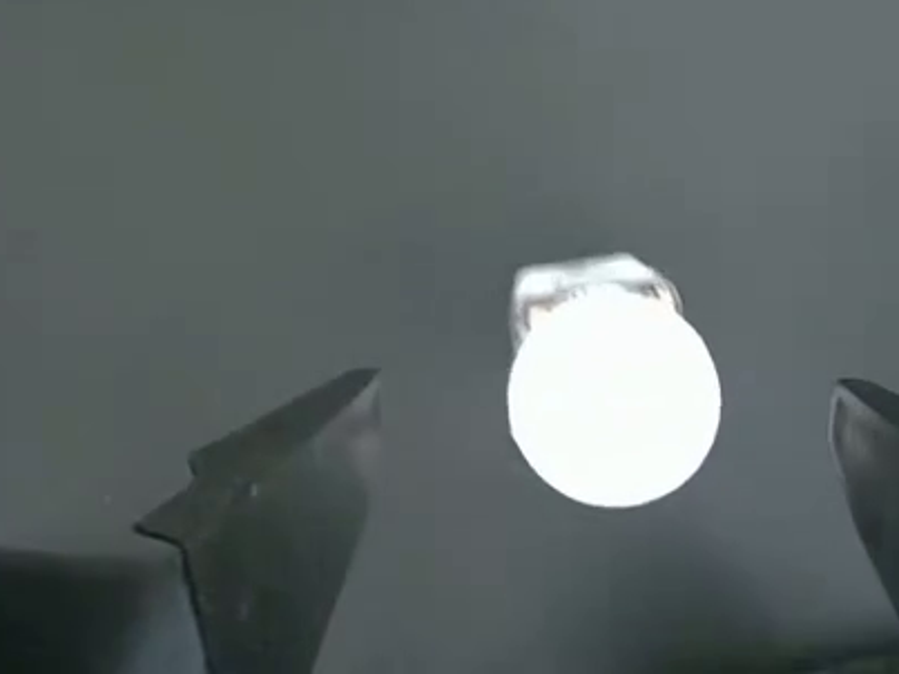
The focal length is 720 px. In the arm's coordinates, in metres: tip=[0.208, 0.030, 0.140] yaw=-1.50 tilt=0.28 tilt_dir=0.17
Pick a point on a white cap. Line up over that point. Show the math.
White cap: at (614, 402)
Where the gripper would land: (601, 348)
Offset right in the image ≈ 0.003 m
Offset up in the image ≈ -0.011 m
Image right, in the arm's axes = (cos(yaw), sin(yaw)) = (cos(-1.50), sin(-1.50)) = (0.071, -0.997)
Image up, in the arm's axes = (-sin(yaw), cos(yaw)) = (0.997, 0.071)
Move = offset right × image right + offset up × image up = 0.003 × (0.071, -0.997) + (-0.011) × (0.997, 0.071) = (-0.011, -0.004) m
Target = tip + move = (0.208, 0.030) + (-0.011, -0.004) = (0.197, 0.026) m
Length of the move = √((-0.011)² + (-0.004)²) = 0.012 m
Lined up already (within 0.02 m)? 0.012 < 0.02, so yes
